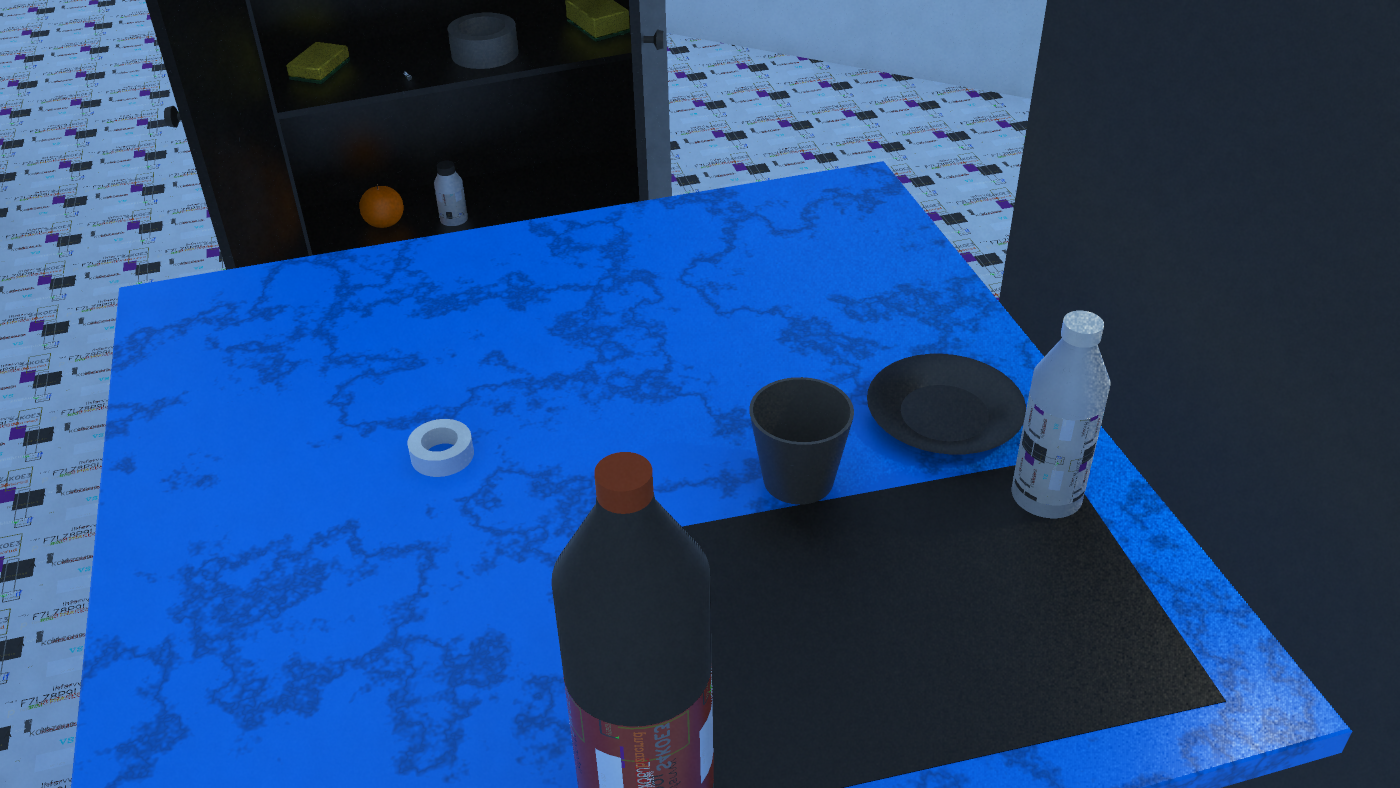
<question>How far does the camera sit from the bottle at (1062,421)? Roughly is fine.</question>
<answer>100 centimetres</answer>
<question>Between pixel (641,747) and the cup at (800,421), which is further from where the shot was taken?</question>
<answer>the cup at (800,421)</answer>
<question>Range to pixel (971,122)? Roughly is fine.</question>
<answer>315 centimetres</answer>
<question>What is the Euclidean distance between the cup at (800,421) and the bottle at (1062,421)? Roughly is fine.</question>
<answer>22 centimetres</answer>
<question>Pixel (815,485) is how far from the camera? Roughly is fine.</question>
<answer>107 centimetres</answer>
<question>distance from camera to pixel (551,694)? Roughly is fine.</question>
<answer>94 centimetres</answer>
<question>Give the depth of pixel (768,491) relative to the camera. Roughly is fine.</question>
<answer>110 centimetres</answer>
